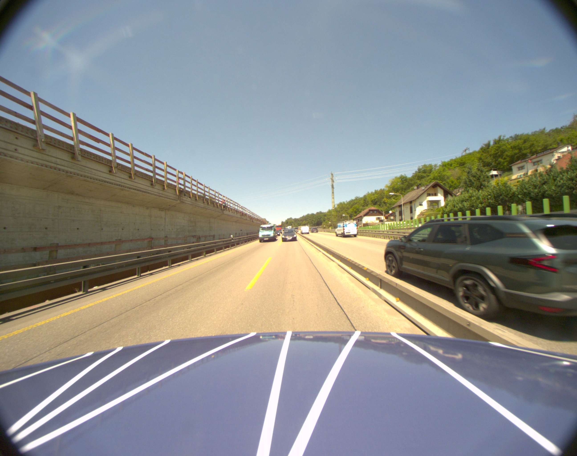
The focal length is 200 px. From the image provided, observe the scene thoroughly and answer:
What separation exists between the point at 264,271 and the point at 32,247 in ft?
27.0

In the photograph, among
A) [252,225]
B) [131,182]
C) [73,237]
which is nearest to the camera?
[73,237]

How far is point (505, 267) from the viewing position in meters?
2.81

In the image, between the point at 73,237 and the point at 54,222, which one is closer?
the point at 54,222

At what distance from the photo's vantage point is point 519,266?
8.68 feet

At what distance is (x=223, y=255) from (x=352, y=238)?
641 inches

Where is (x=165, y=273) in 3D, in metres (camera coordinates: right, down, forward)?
(-5.31, 1.86, 8.65)

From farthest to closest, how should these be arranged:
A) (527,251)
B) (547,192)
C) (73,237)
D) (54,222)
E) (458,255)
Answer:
(547,192)
(73,237)
(54,222)
(458,255)
(527,251)

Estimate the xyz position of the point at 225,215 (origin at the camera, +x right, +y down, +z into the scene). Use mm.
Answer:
(-8154, -1908, 25765)

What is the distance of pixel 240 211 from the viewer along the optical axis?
3294 centimetres

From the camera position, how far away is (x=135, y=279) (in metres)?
7.58

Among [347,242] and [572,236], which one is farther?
[347,242]

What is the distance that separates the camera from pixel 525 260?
266cm

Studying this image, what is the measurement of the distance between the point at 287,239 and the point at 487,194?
20.4m

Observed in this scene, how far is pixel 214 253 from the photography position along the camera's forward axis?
57.0ft

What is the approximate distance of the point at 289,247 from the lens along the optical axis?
18.1 meters

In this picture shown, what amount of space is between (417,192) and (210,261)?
2577 inches

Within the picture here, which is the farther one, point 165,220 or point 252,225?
point 252,225

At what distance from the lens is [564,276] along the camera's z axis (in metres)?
2.23

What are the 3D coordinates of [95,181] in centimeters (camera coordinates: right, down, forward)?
(-813, -204, 847)

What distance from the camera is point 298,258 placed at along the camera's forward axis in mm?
11416

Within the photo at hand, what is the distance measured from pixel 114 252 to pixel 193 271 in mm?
3591

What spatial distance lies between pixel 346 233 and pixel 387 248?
10886mm
